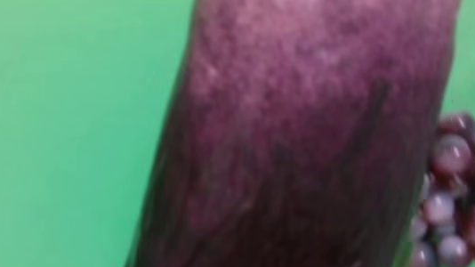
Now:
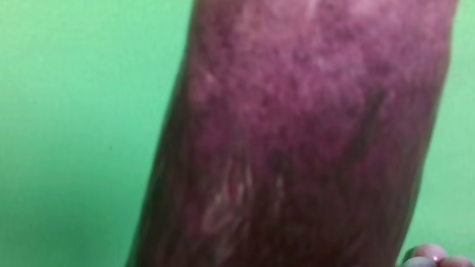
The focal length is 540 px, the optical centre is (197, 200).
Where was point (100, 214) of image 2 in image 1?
[110, 196]
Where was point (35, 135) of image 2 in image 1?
[26, 147]
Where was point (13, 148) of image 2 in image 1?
[12, 165]
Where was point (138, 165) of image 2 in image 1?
[126, 139]
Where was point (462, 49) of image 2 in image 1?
out of view
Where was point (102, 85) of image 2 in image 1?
[67, 79]
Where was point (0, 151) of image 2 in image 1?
[2, 172]
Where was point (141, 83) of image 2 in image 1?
[101, 63]
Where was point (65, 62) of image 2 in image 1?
[27, 71]
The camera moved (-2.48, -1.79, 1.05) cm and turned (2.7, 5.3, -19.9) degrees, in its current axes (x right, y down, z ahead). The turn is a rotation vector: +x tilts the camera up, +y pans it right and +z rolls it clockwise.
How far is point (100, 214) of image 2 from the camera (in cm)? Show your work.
In image 1: (110, 196)
Lens distortion: small
Corrected for the turn = (110, 196) rotated by (-2.7, -5.3, 19.9) degrees = (61, 182)
Shift in x = 61 - 100 = -39 px
Pixels from centre = 61 - 197 = -136 px
Depth = (focal length * move right - pixels from centre * move ahead) / shift = (540 * (-2.48) - (-136) * 1.05) / (-39) = (-1339.2 - (-142.8)) / (-39) = -1196.4 / (-39) = 30.7 cm
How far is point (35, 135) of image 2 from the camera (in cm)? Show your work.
In image 1: (26, 147)
Lens distortion: small
Corrected for the turn = (26, 147) rotated by (-2.7, -5.3, 19.9) degrees = (-3, 106)
Shift in x = -3 - 35 = -38 px
Pixels from centre = -3 - 197 = -200 px
Depth = (focal length * move right - pixels from centre * move ahead) / shift = (540 * (-2.48) - (-200) * 1.05) / (-38) = (-1339.2 - (-210)) / (-38) = -1129.2 / (-38) = 29.7 cm
